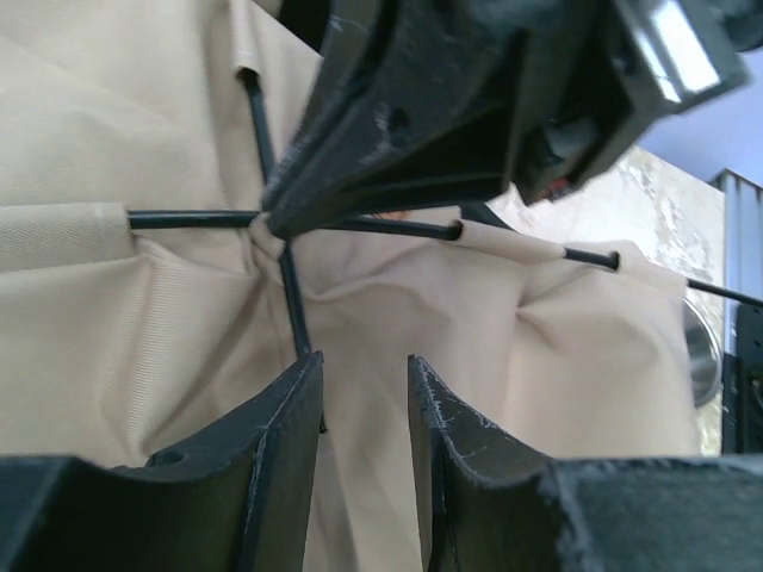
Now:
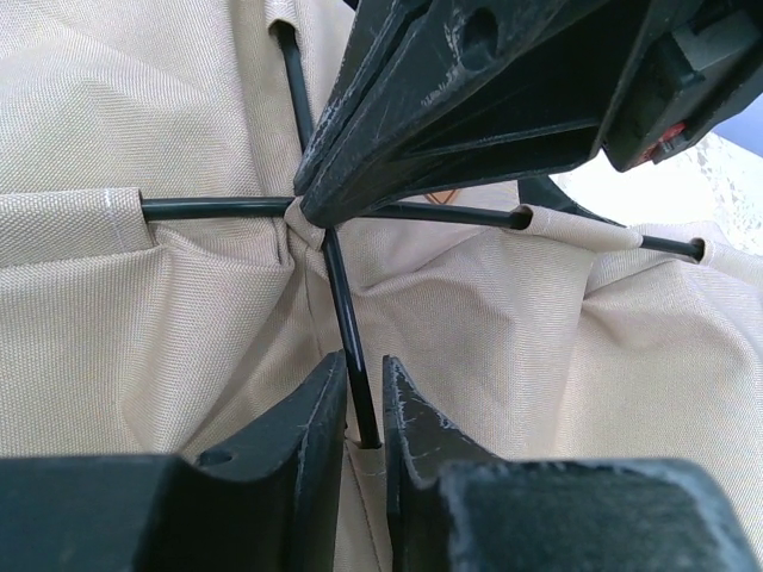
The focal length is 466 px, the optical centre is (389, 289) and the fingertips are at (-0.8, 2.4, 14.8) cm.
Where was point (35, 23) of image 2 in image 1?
[31, 65]
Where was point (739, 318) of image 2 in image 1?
[654, 319]
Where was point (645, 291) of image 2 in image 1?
[572, 296]
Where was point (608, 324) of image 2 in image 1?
[539, 325]
